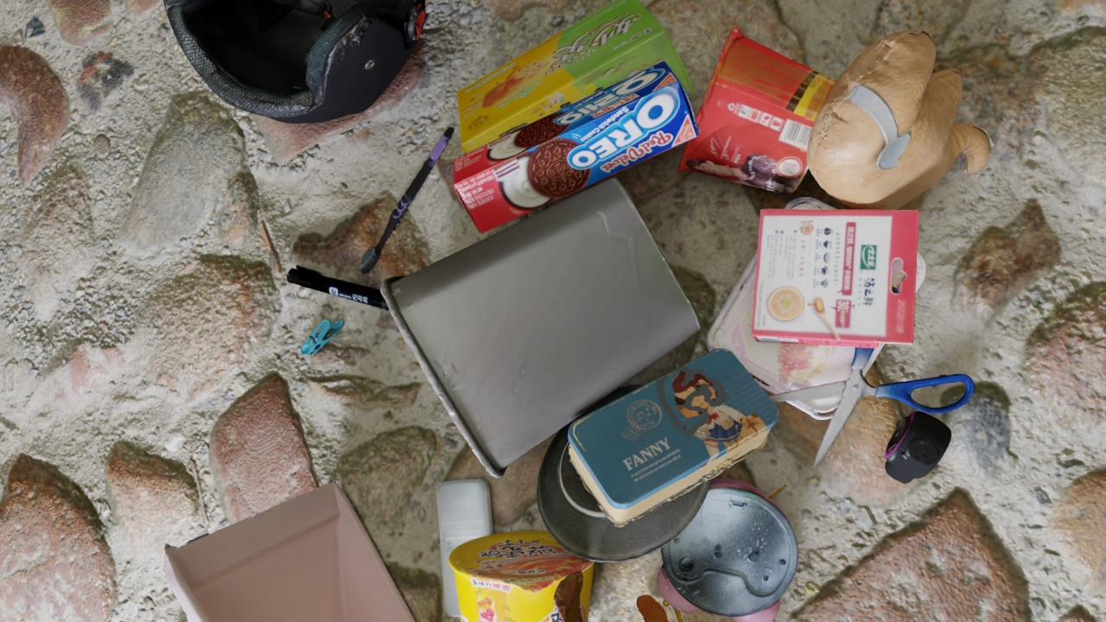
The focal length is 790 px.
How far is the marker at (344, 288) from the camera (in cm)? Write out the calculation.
Edges: (287, 272), (385, 301)
Actual size parallel to the image plane ≈ 11.2 cm
Apparent size = √((385 - 287)² + (301 - 272)²) = 102 px
Distance from the camera = focal length × actual size / apparent size = 790 × 11.2 / 102 = 86.7 cm
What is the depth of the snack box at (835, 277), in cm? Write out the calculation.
Edges: (754, 282), (918, 283)
Actual size parallel to the image plane ≈ 13.9 cm
Apparent size = √((918 - 754)² + (283 - 282)²) = 164 px
Distance from the camera = focal length × actual size / apparent size = 790 × 13.9 / 164 = 67.0 cm
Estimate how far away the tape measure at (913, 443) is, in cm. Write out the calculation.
Edges: (932, 416), (898, 481)
Actual size parallel to the image plane ≈ 6.5 cm
Apparent size = √((932 - 898)² + (481 - 416)²) = 73 px
Distance from the camera = focal length × actual size / apparent size = 790 × 6.5 / 73 = 70.3 cm
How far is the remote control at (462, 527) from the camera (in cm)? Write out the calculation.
Edges: (453, 480), (460, 616)
Actual size parallel to the image plane ≈ 13.9 cm
Apparent size = √((460 - 453)² + (616 - 480)²) = 136 px
Distance from the camera = focal length × actual size / apparent size = 790 × 13.9 / 136 = 80.7 cm
